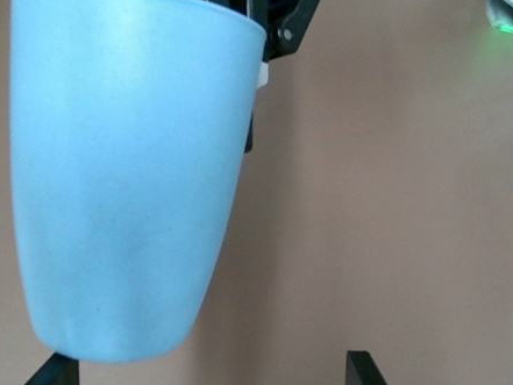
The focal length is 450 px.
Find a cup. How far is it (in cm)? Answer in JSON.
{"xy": [135, 77], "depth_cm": 12.8}
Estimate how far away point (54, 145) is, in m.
0.131
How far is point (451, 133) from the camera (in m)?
0.651
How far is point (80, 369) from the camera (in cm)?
45.1
